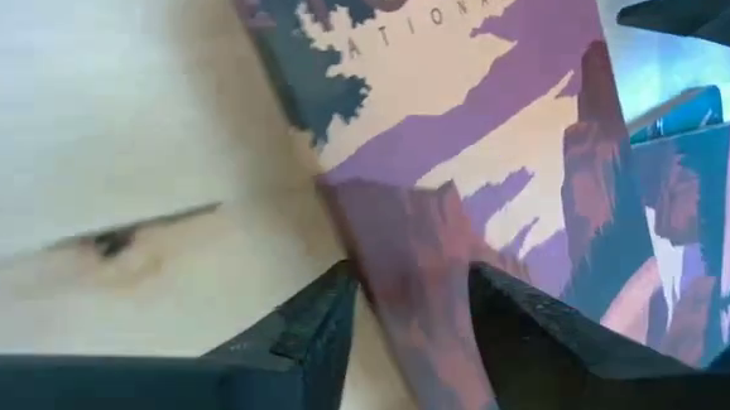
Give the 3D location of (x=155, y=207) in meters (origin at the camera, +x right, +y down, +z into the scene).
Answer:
(-0.061, 0.001, 0.118)

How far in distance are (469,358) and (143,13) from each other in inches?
5.54

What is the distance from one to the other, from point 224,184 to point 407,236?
0.194 ft

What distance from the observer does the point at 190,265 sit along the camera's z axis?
0.124 metres

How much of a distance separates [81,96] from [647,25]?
0.761 feet

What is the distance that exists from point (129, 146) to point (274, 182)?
4.4cm

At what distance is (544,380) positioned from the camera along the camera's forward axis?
0.209ft

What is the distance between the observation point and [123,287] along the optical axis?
0.115 m

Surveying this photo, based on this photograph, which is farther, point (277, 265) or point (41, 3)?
point (277, 265)

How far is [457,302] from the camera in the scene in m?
0.134

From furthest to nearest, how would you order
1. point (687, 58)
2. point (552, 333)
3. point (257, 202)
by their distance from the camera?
point (687, 58), point (257, 202), point (552, 333)

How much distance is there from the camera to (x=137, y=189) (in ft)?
0.376

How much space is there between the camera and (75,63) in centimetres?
10.4

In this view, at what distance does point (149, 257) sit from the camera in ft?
0.387

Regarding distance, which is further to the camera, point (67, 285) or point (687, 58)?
point (687, 58)

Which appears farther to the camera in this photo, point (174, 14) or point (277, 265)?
point (277, 265)

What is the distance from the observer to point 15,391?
37mm

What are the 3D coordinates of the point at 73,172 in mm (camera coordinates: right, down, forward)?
(-77, -9, 106)

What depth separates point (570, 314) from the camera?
0.235ft

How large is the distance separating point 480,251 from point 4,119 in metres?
0.140

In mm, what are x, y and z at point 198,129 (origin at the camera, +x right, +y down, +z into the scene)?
(-50, -23, 121)

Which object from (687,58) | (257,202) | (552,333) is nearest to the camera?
(552,333)
